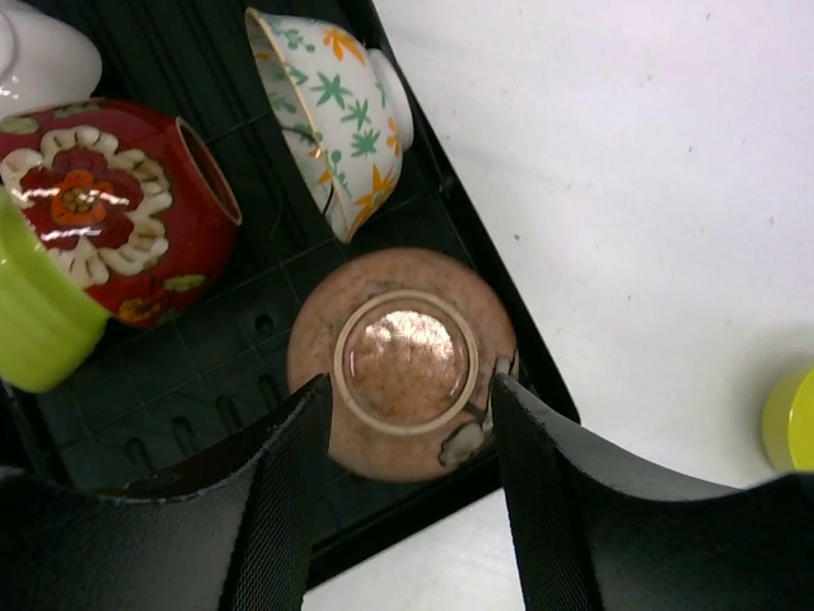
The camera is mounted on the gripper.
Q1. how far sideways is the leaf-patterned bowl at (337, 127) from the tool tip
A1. 33 mm to the left

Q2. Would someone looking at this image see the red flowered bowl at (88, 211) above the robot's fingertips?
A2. yes

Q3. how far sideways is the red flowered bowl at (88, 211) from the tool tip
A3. 133 mm to the left

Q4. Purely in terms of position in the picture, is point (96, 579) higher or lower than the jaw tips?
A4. lower

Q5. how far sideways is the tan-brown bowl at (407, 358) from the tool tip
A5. 3 mm to the left

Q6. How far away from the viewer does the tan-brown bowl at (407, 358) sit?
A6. approx. 233 mm

